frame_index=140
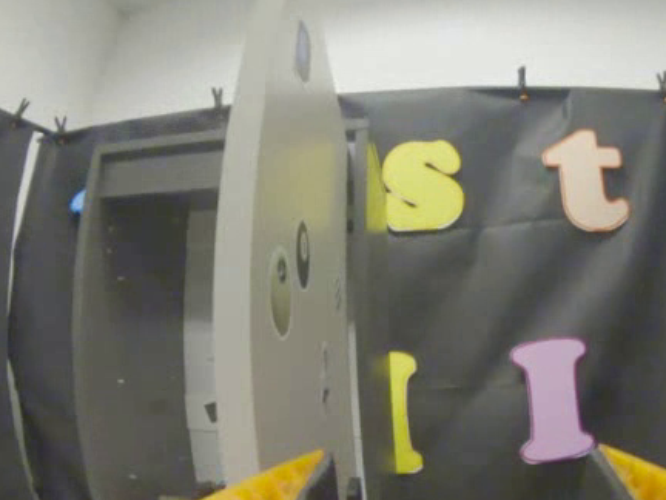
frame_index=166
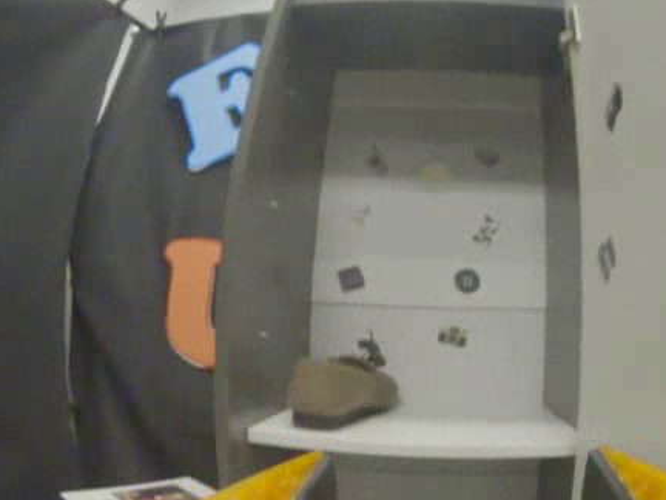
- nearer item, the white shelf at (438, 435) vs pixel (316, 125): The white shelf at (438, 435).
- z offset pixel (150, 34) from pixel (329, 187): 49 centimetres.
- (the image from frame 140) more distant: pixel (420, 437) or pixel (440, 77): Pixel (440, 77).
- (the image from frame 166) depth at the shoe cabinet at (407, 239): 75 centimetres.
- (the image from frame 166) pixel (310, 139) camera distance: 73 centimetres.
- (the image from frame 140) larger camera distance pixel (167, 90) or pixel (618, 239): Pixel (167, 90).
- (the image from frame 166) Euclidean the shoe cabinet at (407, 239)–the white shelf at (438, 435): 35 centimetres.
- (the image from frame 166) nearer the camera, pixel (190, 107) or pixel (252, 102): Pixel (252, 102).
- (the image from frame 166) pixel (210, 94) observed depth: 119 centimetres.
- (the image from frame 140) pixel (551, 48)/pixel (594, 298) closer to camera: Pixel (594, 298).
